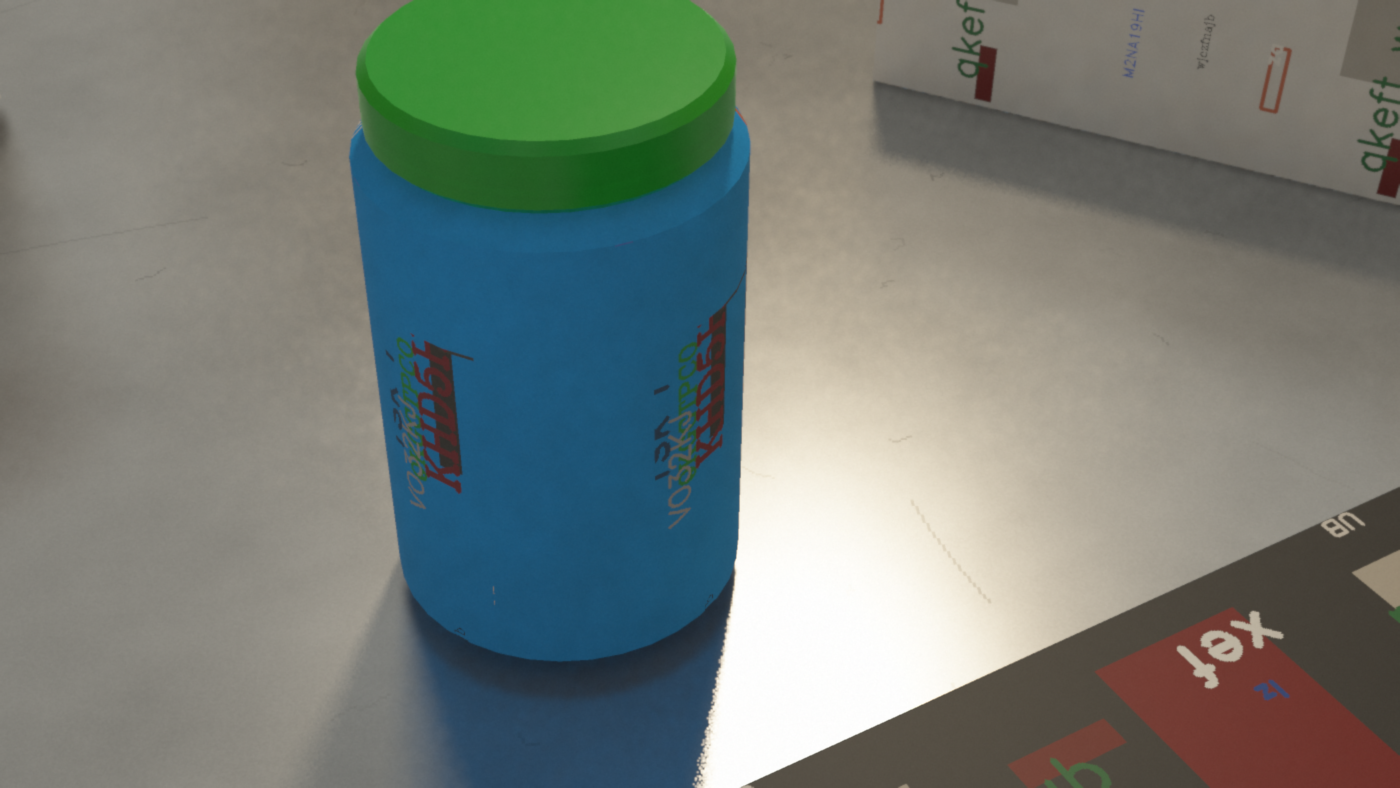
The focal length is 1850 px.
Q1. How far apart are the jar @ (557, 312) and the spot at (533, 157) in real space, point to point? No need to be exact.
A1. About 3 cm apart.

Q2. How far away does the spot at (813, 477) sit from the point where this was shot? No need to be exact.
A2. 45 cm or so.

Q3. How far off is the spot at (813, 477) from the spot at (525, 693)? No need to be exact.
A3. 10 cm or so.

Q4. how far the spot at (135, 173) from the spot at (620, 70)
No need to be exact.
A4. Estimated: 27 cm.

